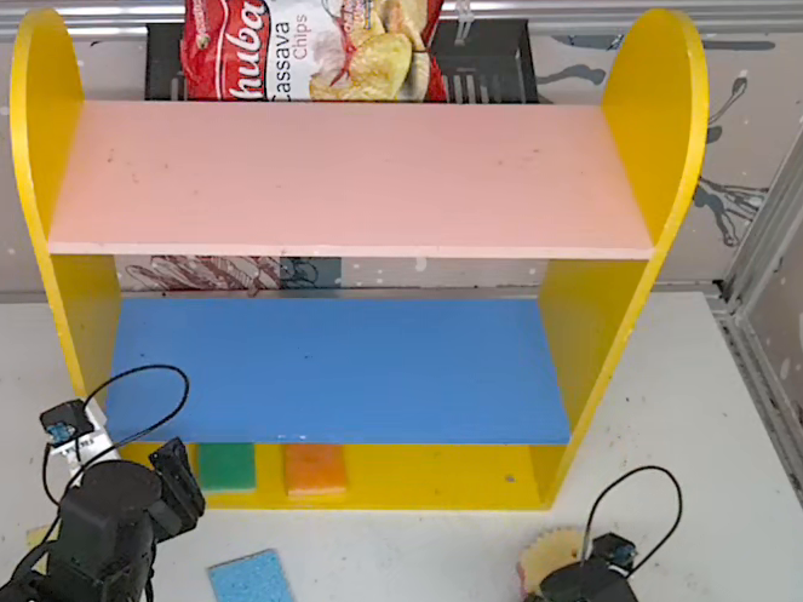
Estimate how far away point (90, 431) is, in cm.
71.7
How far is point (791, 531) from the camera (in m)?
1.008
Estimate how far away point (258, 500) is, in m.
1.003
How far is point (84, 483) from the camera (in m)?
0.619
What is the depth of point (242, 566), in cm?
96.0
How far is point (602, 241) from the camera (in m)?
0.711
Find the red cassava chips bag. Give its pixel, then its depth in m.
(247, 40), 0.884 m
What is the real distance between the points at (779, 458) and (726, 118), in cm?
41.9
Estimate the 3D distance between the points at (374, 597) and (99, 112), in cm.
56.9
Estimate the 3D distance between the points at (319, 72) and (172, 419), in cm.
45.7
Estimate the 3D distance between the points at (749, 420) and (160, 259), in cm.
79.8
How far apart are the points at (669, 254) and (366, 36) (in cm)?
37.0
